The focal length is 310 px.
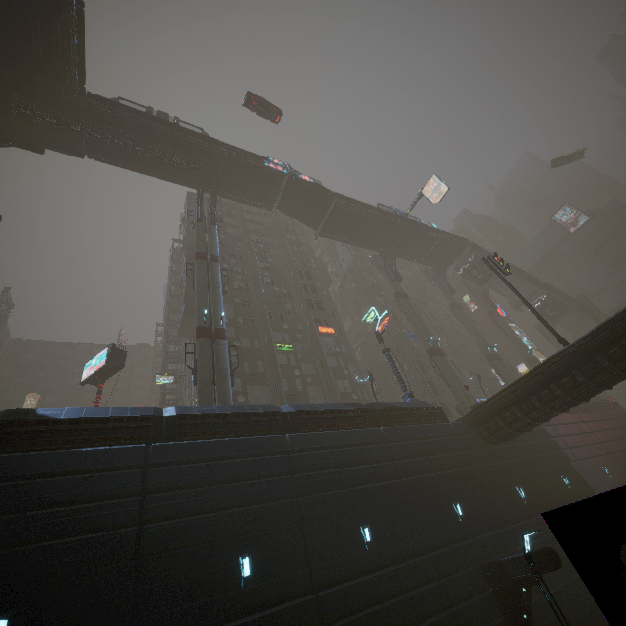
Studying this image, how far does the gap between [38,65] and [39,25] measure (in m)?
2.72

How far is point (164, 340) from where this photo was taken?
151 feet

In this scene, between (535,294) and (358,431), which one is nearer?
(358,431)

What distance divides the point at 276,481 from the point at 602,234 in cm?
8230

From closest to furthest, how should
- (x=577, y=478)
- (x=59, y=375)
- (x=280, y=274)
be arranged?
(x=577, y=478)
(x=280, y=274)
(x=59, y=375)

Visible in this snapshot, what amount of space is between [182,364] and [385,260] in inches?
1214

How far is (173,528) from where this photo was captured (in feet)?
36.4

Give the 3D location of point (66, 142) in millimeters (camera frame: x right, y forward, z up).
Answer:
(-22086, 28032, 15324)

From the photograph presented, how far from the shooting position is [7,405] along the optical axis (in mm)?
59108

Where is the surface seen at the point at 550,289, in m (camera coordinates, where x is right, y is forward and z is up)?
(38.59, 51.32, 3.84)

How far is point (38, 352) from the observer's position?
222 ft

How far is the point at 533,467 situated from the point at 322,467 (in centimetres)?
1660

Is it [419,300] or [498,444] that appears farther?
[419,300]

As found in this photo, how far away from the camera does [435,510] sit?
16.4 m

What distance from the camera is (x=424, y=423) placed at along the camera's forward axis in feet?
68.4

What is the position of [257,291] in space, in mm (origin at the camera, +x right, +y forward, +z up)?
(-6737, 37963, 2609)

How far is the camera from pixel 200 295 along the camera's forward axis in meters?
25.3

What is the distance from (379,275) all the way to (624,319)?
42.4m

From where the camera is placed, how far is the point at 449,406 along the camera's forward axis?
124 ft

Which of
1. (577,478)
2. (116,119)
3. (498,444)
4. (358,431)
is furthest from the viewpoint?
(116,119)

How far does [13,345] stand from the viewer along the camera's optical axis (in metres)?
67.9

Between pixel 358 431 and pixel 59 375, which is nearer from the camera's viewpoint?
pixel 358 431

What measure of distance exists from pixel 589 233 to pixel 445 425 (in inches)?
2845
